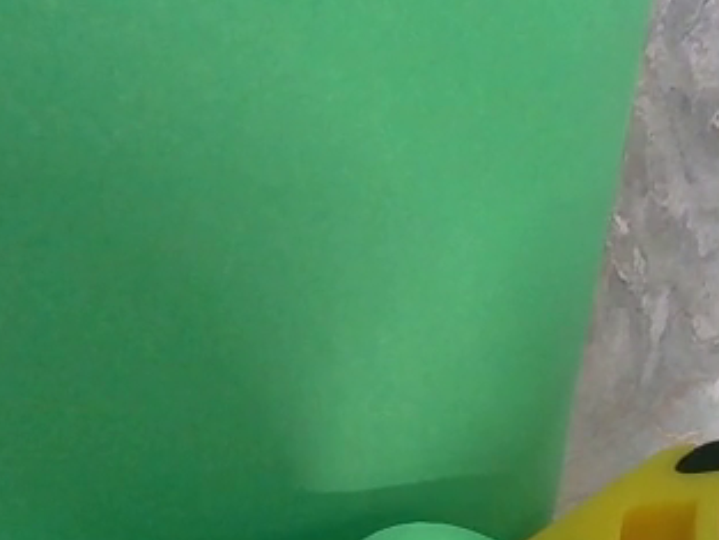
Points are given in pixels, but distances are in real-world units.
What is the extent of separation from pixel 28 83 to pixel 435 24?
0.147 feet

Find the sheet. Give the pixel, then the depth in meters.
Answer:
(240,139), 0.083 meters

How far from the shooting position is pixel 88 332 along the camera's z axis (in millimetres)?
76

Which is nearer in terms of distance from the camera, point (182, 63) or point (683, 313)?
point (182, 63)

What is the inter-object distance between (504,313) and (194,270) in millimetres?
49

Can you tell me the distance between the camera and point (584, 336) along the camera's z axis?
0.433 feet

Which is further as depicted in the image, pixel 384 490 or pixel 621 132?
pixel 621 132

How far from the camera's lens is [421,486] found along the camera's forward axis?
0.111 metres

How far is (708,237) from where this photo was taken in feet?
0.507

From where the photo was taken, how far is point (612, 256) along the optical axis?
5.22 inches

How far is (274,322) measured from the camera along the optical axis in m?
0.089

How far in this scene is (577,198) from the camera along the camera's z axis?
0.123 meters

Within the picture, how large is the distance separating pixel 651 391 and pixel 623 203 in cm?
3.9

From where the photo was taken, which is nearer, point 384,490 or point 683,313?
point 384,490

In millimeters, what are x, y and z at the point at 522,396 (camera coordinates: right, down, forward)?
(23, 18, 123)

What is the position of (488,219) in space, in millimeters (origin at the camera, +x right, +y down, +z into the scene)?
(16, -6, 110)

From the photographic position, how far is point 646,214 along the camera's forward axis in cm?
13.7
